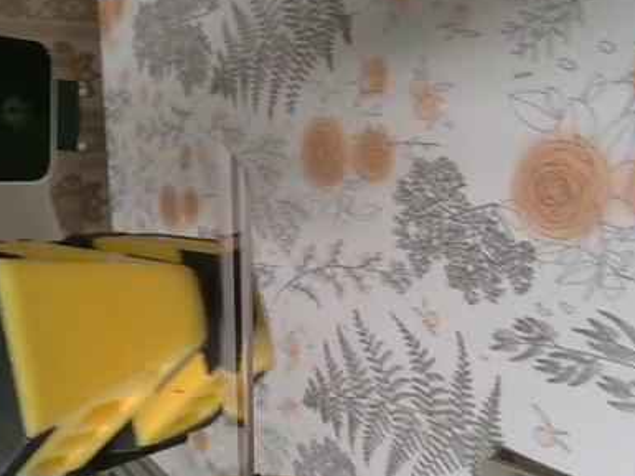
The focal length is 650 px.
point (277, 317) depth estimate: 433 millimeters
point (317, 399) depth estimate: 406 millimeters
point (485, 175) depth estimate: 292 millimeters
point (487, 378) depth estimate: 302 millimeters
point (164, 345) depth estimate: 117 millimeters
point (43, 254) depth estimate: 129 millimeters
